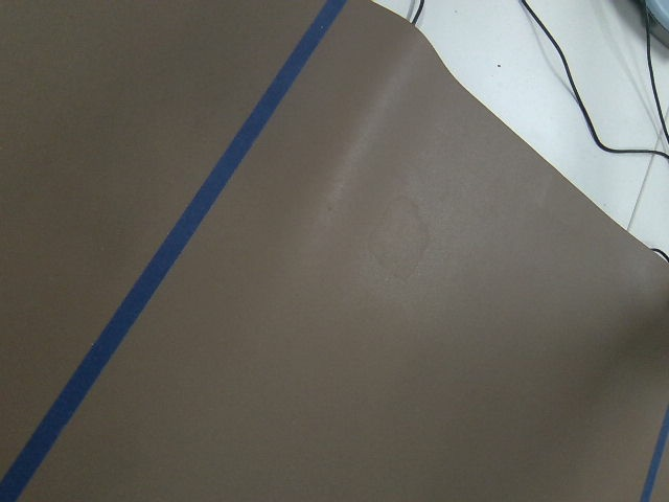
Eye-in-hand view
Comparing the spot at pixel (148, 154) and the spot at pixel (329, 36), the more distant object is the spot at pixel (329, 36).
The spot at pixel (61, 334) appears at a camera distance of 23.5 centimetres.
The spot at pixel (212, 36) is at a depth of 27.7 centimetres.
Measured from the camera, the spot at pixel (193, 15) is 27.4 centimetres away.
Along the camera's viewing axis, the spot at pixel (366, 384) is 29.6 centimetres out.
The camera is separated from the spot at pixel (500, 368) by 33.7 centimetres.
